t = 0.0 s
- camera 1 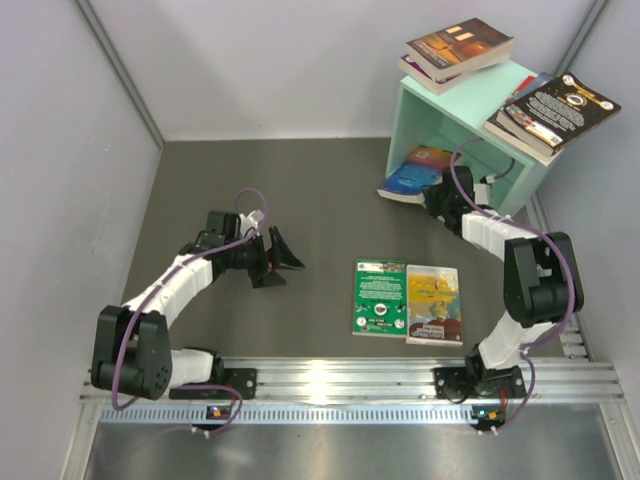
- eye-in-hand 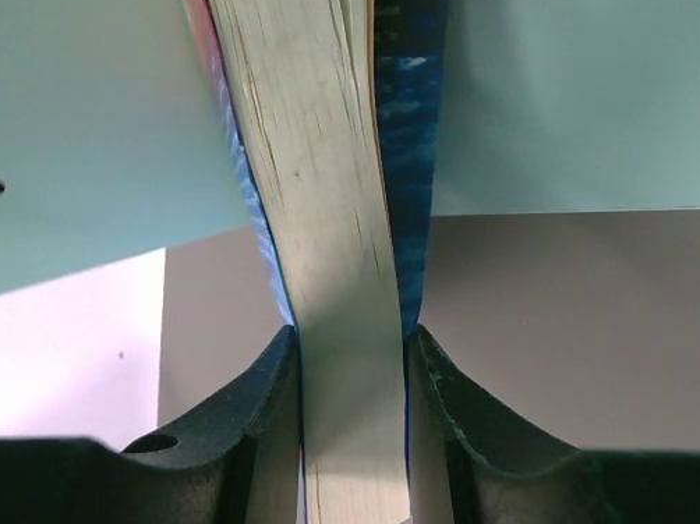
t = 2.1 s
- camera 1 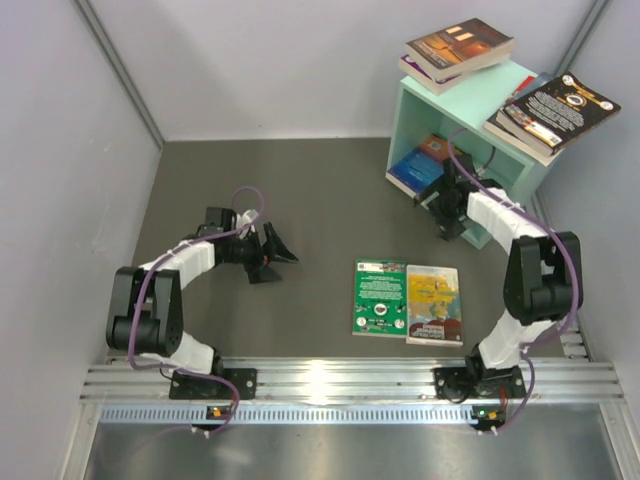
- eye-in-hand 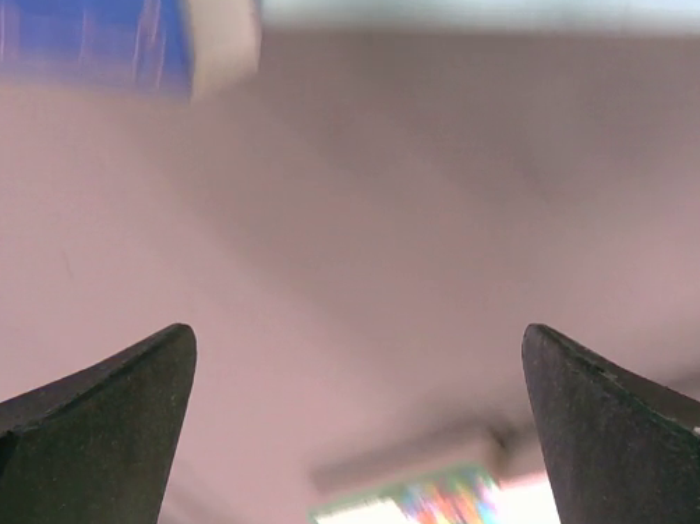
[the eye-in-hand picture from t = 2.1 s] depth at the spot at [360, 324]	24.2 centimeters.
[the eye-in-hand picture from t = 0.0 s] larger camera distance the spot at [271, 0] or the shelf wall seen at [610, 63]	The shelf wall seen at [610, 63].
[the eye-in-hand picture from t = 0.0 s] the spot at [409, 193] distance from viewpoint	13.7 centimeters.
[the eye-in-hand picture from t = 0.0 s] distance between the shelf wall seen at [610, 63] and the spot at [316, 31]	7.6 centimeters.
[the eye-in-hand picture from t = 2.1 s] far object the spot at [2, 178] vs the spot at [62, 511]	The spot at [2, 178].
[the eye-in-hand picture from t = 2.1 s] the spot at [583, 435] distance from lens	10.7 centimeters.
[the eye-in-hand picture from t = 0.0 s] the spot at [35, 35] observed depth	22.0 centimeters.
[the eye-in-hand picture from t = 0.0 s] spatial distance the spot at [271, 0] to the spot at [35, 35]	16.1 centimeters.
